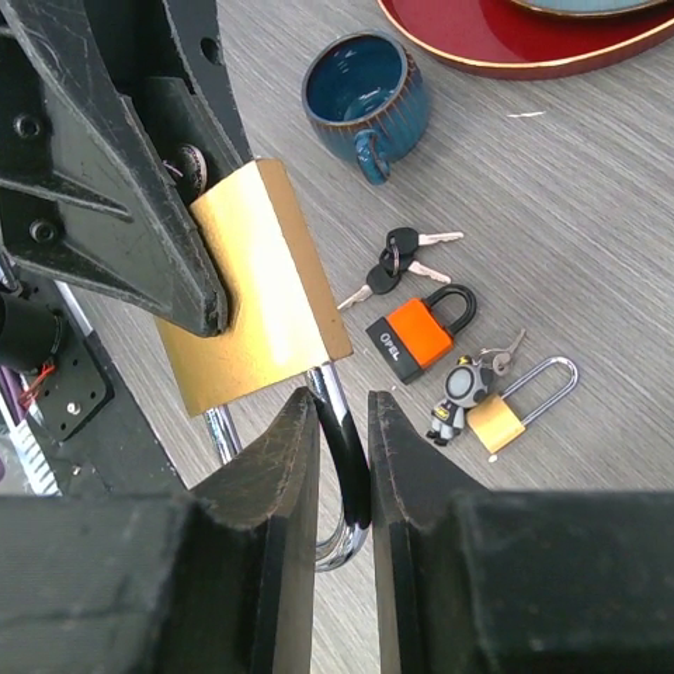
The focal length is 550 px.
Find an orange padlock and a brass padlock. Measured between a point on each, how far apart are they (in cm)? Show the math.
Orange padlock: at (410, 337), depth ≈ 35.8 cm
Brass padlock: at (494, 421), depth ≈ 33.4 cm
Offset in the image plane ≈ 7.1 cm
Depth offset = 35.8 - 33.4 = 2.4 cm
Total distance = √(offset in the image plane² + depth offset²) = √(7.1² + 2.4²) = 7.5 cm
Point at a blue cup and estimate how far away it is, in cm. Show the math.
Position in the image: (369, 63)
Edge pixels: (316, 58), (417, 140)
Span in pixels = √((417 - 316)² + (140 - 58)²) = 130 px
Real span ≈ 9.2 cm
Depth = focal length × real span / span in pixels = 550 × 9.2 / 130 = 38.9 cm
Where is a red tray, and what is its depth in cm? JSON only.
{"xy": [490, 38], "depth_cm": 40.2}
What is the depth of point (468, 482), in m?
0.085
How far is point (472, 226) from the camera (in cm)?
38.2
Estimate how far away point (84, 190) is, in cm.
14.6
